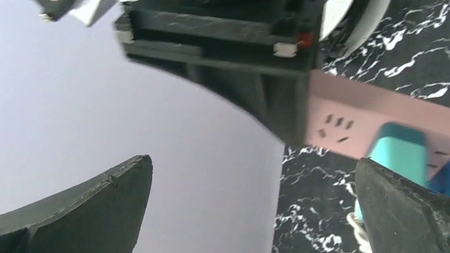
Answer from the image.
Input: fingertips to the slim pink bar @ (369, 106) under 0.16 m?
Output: yes
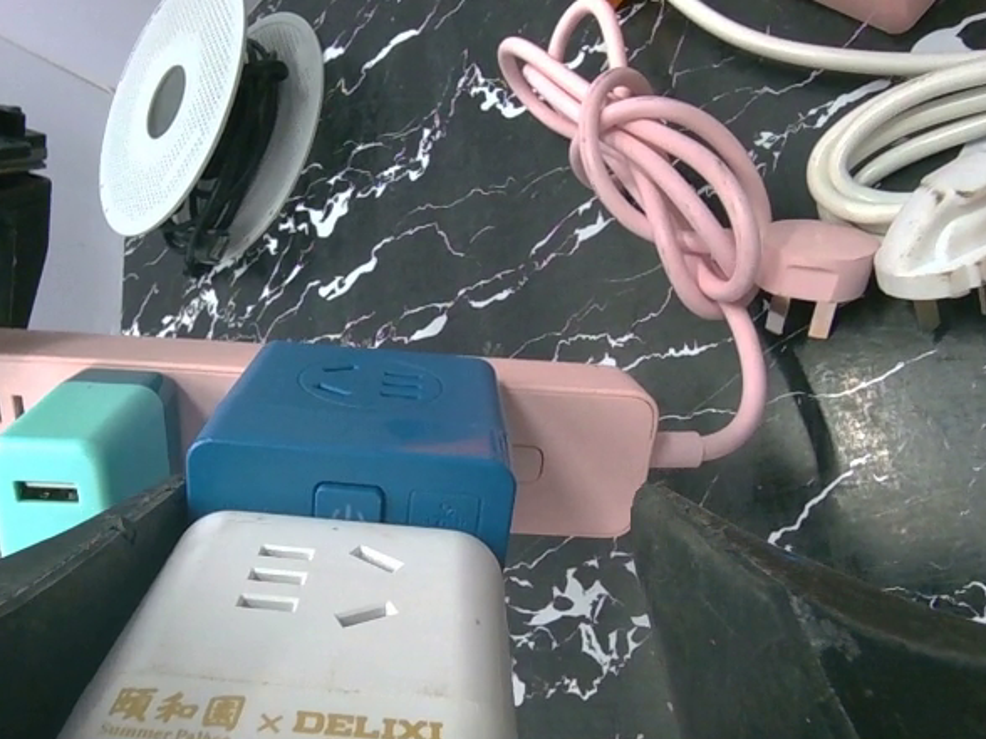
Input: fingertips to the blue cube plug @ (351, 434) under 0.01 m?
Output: no
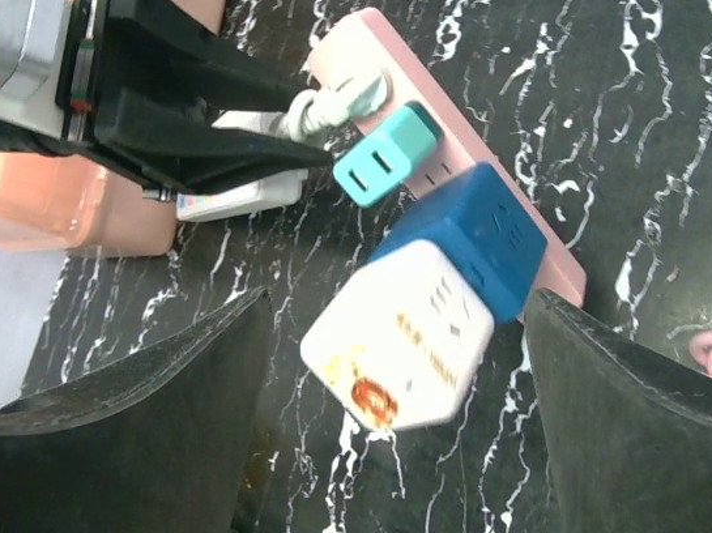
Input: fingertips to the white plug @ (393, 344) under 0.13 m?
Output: yes
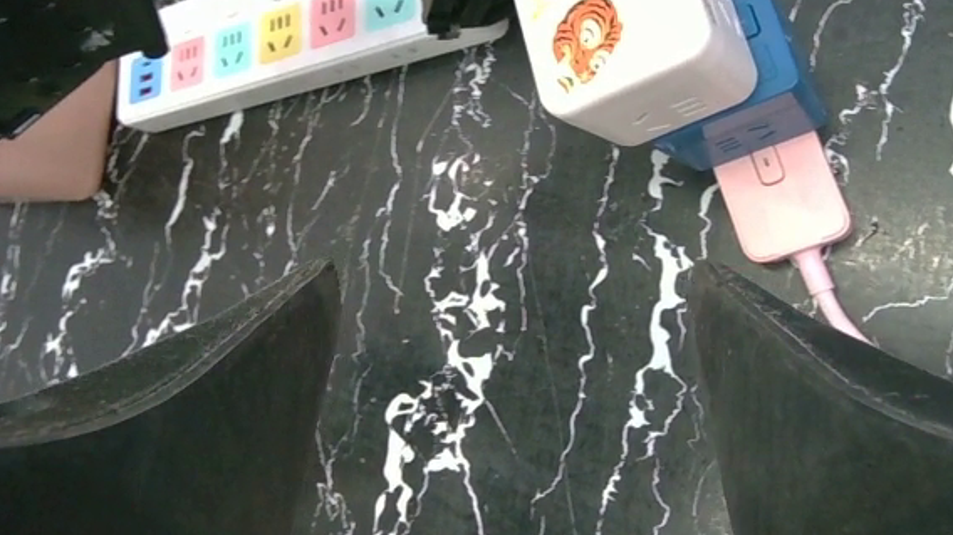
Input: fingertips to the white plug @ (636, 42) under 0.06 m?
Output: no
